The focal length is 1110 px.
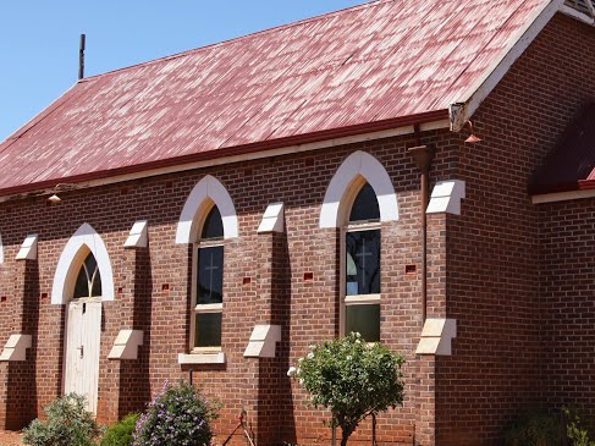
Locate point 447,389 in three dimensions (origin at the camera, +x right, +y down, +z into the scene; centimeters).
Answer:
(208, 230, 1536)

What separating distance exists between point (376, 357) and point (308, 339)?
4.35 meters

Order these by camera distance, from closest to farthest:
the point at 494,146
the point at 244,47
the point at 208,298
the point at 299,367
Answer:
the point at 299,367 < the point at 494,146 < the point at 208,298 < the point at 244,47

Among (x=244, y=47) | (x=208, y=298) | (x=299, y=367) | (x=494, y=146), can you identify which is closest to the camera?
(x=299, y=367)

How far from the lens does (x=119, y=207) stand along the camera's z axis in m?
21.7

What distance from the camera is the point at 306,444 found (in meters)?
17.6

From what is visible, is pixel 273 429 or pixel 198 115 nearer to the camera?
pixel 273 429

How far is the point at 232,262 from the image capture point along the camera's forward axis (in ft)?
62.7

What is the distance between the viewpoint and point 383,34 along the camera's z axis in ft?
68.3

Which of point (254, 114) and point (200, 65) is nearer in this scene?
point (254, 114)

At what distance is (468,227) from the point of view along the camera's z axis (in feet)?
52.4

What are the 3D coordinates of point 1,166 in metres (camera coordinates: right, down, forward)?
(-6.85, -1.32, 26.13)

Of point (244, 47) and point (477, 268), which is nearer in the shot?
point (477, 268)

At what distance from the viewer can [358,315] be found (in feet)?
56.3

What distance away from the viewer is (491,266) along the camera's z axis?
16.4 metres

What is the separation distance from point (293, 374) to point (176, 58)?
12163mm

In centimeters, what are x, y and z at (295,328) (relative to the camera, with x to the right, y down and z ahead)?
(-3, 168, 1791)

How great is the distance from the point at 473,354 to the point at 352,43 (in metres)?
7.72

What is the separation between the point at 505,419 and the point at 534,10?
6.45m

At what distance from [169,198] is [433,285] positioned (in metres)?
6.64

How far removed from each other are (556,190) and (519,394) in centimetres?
315

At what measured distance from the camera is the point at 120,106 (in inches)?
1025

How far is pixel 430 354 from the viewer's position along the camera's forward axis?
1517 cm
